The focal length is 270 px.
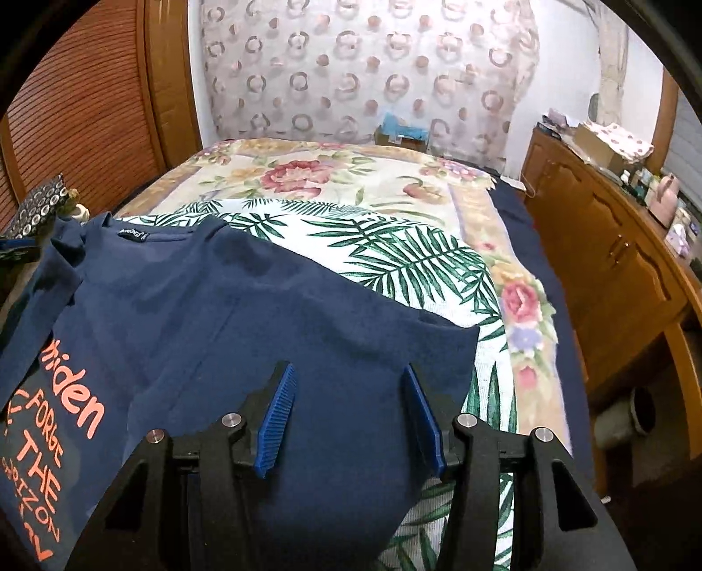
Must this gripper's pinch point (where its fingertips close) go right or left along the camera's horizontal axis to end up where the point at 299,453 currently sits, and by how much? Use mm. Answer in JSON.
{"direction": "left", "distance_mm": 23}

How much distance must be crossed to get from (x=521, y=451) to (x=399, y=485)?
50mm

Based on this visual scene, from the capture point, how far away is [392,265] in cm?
19.2

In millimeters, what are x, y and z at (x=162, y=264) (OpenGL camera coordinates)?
(-138, 25, -162)

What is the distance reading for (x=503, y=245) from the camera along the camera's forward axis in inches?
26.57

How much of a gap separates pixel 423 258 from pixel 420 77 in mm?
1722

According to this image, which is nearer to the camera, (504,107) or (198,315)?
(198,315)

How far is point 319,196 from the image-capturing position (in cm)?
78.5

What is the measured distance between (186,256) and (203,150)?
1255 millimetres

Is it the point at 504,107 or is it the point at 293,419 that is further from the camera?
the point at 504,107

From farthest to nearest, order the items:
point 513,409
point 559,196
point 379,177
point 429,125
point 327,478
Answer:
point 429,125 → point 559,196 → point 379,177 → point 513,409 → point 327,478

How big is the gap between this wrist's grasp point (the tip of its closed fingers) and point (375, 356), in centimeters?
1.3

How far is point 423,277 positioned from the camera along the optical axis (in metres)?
0.186

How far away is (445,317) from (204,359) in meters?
0.140

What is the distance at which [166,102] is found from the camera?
1123 millimetres

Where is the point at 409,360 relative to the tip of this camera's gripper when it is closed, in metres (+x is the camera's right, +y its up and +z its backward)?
(0.026, 0.006, -0.003)

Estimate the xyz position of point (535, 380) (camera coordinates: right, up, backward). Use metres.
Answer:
(0.330, -0.148, -0.408)

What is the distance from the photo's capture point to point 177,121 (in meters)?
1.319

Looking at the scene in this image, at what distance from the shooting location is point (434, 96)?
131.5 cm

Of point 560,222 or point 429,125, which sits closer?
point 560,222

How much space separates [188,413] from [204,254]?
0.112 metres

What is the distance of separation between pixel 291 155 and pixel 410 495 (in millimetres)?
1168

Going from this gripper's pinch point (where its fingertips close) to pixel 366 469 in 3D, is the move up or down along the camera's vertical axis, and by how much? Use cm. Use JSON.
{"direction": "down", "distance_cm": 2.9}

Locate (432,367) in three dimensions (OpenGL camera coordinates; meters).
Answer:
(0.039, -0.035, -0.132)

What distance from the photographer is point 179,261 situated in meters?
0.165

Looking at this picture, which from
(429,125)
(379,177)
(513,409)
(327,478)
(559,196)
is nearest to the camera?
(327,478)

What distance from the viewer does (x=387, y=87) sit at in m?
1.333
